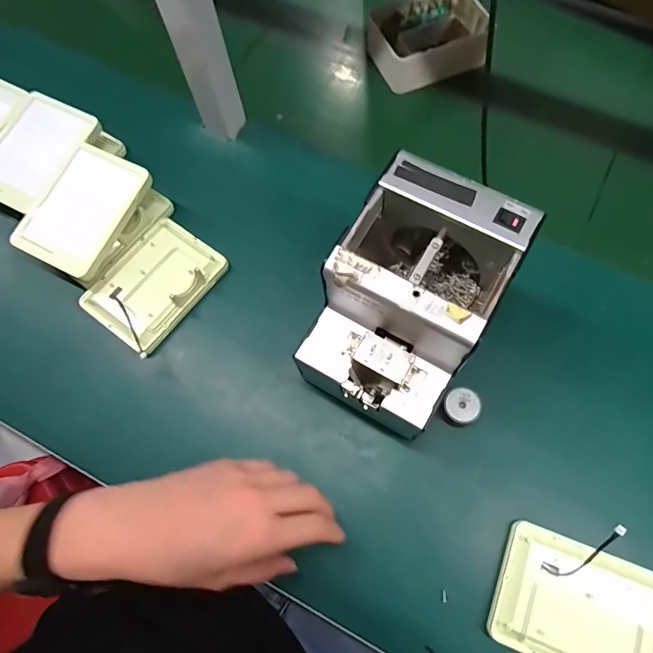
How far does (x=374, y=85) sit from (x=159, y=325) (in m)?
0.43

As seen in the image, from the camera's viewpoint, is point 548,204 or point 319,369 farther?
point 548,204

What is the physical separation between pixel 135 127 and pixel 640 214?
3.433 ft

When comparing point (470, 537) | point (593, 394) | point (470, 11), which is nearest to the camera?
point (470, 537)

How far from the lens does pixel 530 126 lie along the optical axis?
0.56 metres

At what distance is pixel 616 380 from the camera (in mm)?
443

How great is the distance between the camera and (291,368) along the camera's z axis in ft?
1.47

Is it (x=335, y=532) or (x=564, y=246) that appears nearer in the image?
(x=335, y=532)

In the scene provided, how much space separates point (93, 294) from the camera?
46.9 cm

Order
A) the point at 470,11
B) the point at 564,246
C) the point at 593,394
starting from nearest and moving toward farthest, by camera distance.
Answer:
the point at 593,394 → the point at 564,246 → the point at 470,11

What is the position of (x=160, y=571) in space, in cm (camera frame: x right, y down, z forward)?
(-10.9, 16.1, 27.7)

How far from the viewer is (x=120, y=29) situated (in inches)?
37.01

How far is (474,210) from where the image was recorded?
0.33 meters

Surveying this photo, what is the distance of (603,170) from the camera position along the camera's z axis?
1.722 feet

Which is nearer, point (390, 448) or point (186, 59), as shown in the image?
point (390, 448)

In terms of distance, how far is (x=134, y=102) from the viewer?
1.04 meters

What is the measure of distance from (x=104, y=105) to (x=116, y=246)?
69.2 centimetres

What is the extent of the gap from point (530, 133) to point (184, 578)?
60.5 centimetres

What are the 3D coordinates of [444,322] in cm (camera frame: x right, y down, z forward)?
(8.3, -0.2, 30.0)

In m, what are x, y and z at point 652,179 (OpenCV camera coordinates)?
(0.382, -0.170, 0.506)

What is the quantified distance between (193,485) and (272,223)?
0.36 m

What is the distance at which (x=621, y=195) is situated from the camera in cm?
50.5

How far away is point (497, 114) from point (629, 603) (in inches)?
21.47
